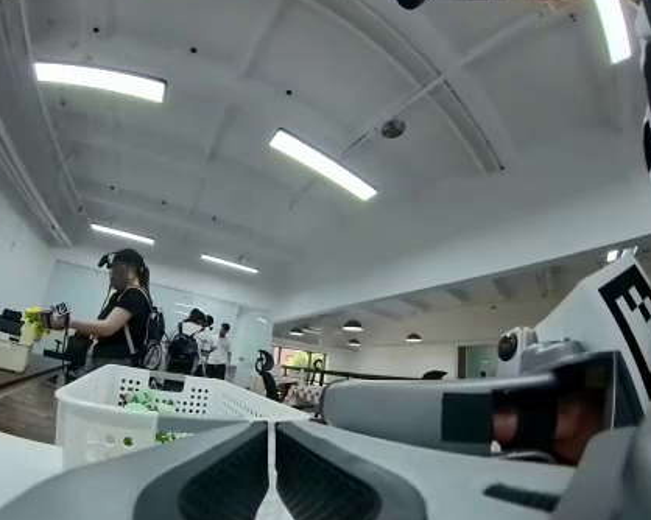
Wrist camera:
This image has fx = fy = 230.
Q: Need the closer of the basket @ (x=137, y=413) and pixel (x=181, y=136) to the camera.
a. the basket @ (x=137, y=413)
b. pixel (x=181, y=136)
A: a. the basket @ (x=137, y=413)
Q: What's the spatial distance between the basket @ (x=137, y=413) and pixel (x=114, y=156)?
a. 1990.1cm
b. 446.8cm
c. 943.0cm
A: b. 446.8cm
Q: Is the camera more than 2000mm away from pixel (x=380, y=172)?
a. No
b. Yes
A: b. Yes
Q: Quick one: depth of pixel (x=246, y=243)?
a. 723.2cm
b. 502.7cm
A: b. 502.7cm
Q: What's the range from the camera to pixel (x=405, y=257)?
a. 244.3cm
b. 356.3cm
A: b. 356.3cm
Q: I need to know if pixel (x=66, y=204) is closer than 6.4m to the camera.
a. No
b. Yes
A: b. Yes
